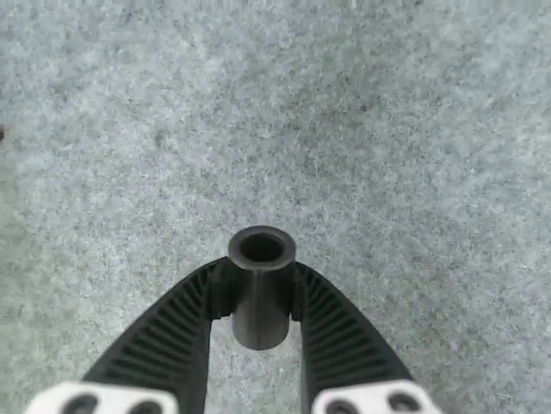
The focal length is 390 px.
Please tell me the depth of point (479,21) as seen from the camera. A rough figure will do. Tell me briefly. 0.19m.
Camera-to-sleeve located at (260,322) range? A rough figure will do. Tell me briefly. Estimated at 0.12m.
So how far away from us is point (267,110) in this picture? A rough figure will do. Tell me briefly. Somewhere near 0.20m.
For this image, determine the depth of point (43,47). A rough figure will do. Tell me briefly. Looks like 0.22m.
